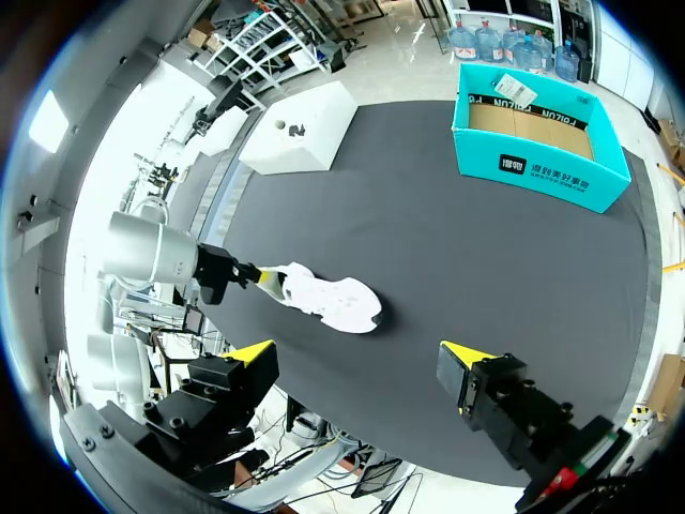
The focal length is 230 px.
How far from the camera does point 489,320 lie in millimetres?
380

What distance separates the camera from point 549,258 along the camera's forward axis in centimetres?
34.2

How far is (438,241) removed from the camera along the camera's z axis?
0.465m

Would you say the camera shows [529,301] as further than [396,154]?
No

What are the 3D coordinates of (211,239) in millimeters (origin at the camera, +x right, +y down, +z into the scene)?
(-878, -145, 1129)

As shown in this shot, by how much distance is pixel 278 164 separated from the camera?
2.305 ft

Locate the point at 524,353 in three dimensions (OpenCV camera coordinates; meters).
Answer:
(0.328, 0.178, 0.328)

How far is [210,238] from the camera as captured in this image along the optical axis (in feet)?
3.680

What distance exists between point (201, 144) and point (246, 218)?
1154 millimetres

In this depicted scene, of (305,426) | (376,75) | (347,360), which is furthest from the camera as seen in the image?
(376,75)

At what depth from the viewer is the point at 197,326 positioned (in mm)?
1581

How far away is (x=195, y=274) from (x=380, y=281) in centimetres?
38.5

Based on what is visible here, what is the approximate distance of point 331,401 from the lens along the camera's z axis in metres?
0.487

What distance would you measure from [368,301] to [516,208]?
384mm

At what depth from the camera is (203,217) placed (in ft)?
3.538

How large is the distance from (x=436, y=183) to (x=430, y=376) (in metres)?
0.435

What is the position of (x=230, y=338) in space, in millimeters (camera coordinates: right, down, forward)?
(-481, 283, 713)

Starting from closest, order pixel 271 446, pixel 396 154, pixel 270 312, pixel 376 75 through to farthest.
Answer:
pixel 396 154 → pixel 270 312 → pixel 271 446 → pixel 376 75

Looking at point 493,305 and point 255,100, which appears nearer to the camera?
point 493,305

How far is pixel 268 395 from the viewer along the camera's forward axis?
152.9 cm

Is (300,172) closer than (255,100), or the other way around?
(300,172)

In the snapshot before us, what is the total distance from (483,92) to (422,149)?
10.70 inches

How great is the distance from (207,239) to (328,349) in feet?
3.492
